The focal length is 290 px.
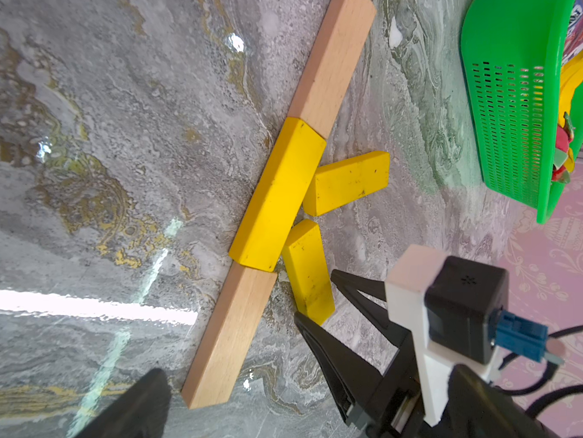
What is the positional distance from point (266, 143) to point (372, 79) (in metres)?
0.113

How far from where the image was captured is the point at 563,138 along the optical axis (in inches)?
15.68

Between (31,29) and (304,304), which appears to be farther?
(304,304)

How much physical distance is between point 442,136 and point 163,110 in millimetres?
312

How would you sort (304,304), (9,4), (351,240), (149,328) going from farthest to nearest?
(351,240) > (304,304) > (149,328) > (9,4)

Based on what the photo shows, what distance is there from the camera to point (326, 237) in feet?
0.810

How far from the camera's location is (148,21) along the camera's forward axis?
129mm

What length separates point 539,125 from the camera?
29.4 cm

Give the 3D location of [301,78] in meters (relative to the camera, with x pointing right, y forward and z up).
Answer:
(0.007, 0.183, 0.083)

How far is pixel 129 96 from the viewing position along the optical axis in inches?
5.20

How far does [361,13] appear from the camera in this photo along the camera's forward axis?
0.184m

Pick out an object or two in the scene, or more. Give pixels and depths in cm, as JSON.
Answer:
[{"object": "yellow block", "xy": [279, 195], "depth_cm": 18.2}, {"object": "wood block", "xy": [335, 51], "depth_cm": 17.9}]

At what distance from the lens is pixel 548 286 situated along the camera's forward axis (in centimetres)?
70.5

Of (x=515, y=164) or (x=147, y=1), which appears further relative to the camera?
(x=515, y=164)

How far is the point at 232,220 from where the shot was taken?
0.601 ft

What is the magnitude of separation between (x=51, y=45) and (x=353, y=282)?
21.4cm

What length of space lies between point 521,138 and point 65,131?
423mm

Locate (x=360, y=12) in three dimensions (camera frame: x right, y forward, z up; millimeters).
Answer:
(45, 183, 125)
